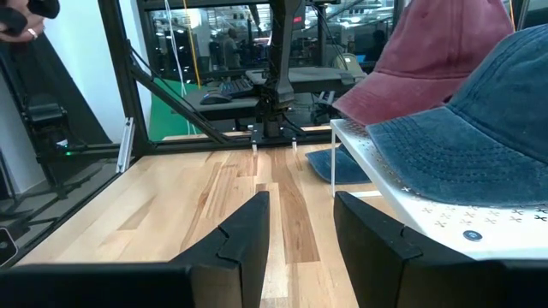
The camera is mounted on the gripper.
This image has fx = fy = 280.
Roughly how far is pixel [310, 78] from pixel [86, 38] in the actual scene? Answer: 303.8 cm
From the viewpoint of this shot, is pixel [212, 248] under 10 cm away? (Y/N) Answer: Y
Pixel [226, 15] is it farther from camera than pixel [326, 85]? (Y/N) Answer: Y
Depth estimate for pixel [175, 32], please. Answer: 342.6 cm
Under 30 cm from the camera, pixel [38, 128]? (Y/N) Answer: N
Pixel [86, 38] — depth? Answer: 297.4 cm
